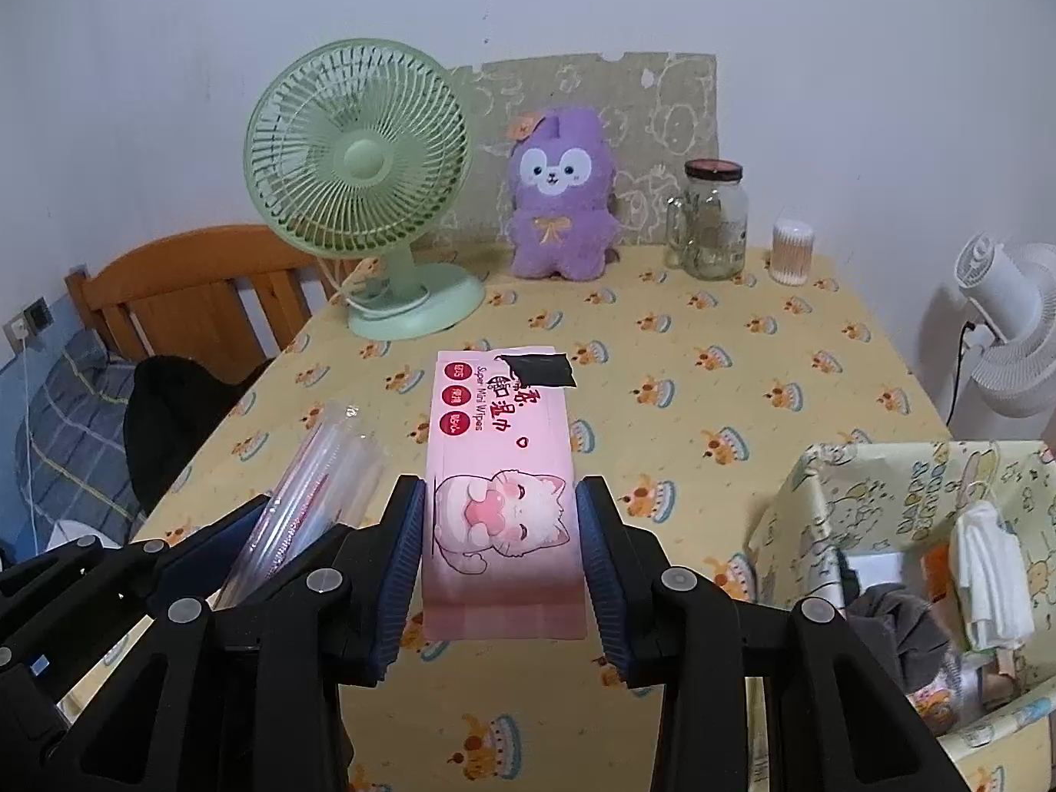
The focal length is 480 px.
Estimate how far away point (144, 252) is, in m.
0.789
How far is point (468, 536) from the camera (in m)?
0.113
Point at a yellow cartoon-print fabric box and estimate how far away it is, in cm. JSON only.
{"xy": [888, 480], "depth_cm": 17.4}
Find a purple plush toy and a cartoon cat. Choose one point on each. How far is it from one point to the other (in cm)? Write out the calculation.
Purple plush toy: pixel (563, 196), depth ~ 53.4 cm
Cartoon cat: pixel (500, 495), depth ~ 11.8 cm
Difference across the image ~ 25.1 cm
Depth difference = 53.4 - 11.8 = 41.6 cm
Straight-line distance = sqrt(difference across the image**2 + depth difference**2) = sqrt(25.1**2 + 41.6**2) = 48.6 cm
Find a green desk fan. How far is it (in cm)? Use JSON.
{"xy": [362, 188], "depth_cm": 38.6}
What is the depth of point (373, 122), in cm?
36.4
